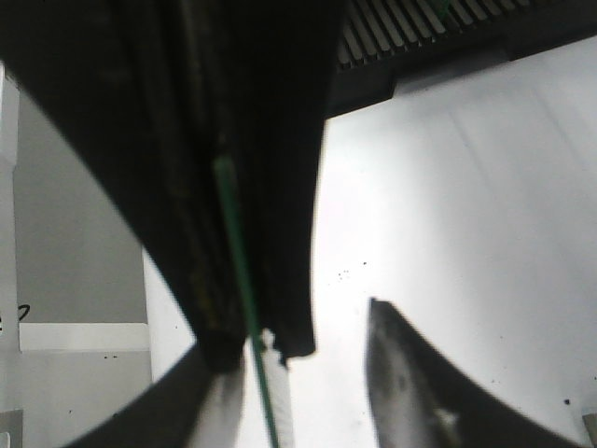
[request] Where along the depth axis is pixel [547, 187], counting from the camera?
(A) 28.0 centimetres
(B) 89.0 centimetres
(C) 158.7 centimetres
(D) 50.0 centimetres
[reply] (A) 28.0 centimetres
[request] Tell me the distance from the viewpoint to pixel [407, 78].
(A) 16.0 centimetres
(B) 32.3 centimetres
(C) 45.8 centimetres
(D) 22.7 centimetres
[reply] (B) 32.3 centimetres
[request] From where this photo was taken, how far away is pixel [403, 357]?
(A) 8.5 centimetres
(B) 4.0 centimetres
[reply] (A) 8.5 centimetres
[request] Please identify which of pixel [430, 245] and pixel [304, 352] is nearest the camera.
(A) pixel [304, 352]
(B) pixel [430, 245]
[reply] (A) pixel [304, 352]
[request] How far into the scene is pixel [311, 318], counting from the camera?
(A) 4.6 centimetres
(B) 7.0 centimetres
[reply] (B) 7.0 centimetres
